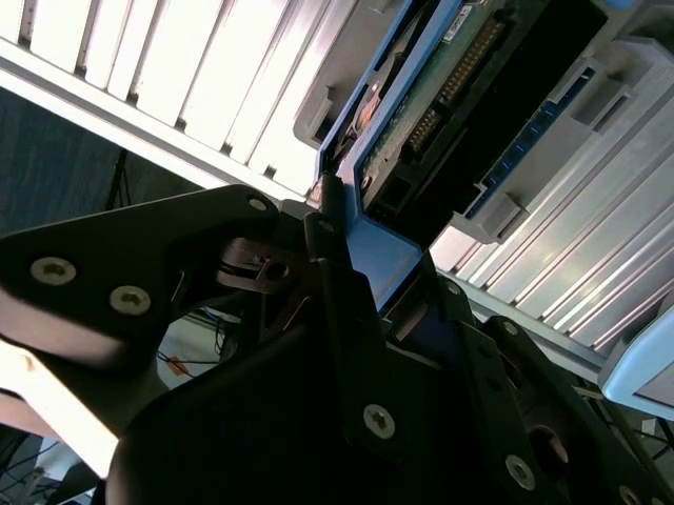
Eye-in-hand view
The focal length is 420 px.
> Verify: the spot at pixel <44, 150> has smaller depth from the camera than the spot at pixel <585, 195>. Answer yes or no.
No
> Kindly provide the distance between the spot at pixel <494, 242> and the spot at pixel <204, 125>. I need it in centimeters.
27.3
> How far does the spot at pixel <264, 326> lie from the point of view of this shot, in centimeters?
10.3
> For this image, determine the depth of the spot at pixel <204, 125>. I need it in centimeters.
33.2
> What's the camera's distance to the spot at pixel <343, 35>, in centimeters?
29.4
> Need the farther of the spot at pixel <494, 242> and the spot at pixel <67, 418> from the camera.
spot at pixel <494, 242>
